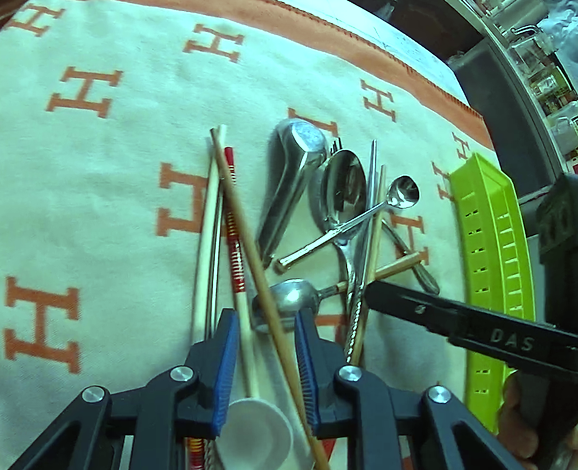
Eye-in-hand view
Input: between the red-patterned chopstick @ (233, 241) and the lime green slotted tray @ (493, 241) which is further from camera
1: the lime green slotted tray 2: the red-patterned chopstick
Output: 1: the lime green slotted tray
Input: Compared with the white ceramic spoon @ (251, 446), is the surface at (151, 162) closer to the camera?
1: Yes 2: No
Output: 2: No
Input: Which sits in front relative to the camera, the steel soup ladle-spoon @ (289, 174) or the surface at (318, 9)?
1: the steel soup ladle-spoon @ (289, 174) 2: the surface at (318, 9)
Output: 1: the steel soup ladle-spoon @ (289, 174)
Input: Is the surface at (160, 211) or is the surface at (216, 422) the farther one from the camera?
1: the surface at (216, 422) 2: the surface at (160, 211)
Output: 2: the surface at (160, 211)
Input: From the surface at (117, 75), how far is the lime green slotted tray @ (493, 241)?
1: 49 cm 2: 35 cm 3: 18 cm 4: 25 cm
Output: 2: 35 cm
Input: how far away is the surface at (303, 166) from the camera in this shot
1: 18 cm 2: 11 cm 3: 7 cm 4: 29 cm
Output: 1: 18 cm
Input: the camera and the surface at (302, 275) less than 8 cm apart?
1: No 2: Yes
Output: 1: No
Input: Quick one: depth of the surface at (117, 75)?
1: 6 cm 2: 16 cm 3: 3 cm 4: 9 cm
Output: 2: 16 cm
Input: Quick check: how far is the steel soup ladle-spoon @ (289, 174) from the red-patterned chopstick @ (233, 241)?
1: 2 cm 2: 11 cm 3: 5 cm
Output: 3: 5 cm
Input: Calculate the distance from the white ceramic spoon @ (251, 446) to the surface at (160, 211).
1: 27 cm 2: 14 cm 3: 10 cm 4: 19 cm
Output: 2: 14 cm
